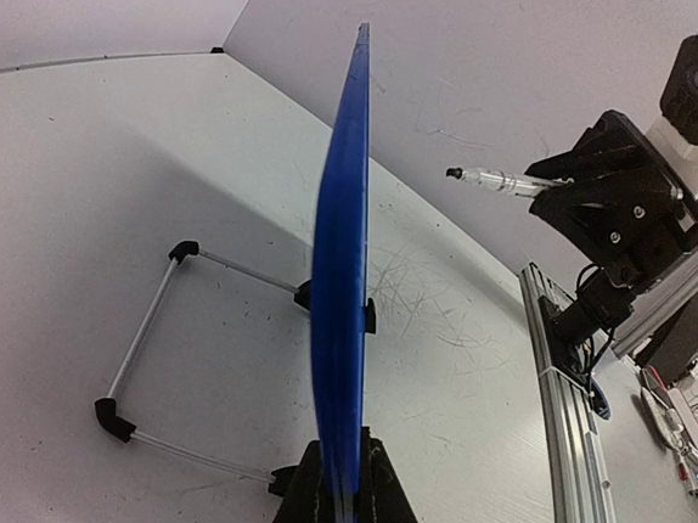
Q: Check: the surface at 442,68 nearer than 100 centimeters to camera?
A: Yes
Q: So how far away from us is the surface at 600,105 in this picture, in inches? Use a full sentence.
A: From the viewpoint of this photo, the surface at 600,105 is 23.8 inches away.
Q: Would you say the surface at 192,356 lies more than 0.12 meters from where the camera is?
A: Yes
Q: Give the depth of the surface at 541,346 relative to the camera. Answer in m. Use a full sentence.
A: The distance between the lens and the surface at 541,346 is 0.548 meters.
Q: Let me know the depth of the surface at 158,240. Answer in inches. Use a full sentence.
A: The range from the camera to the surface at 158,240 is 11.5 inches.
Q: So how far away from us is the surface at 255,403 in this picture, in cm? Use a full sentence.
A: The surface at 255,403 appears at a camera distance of 24.6 centimeters.
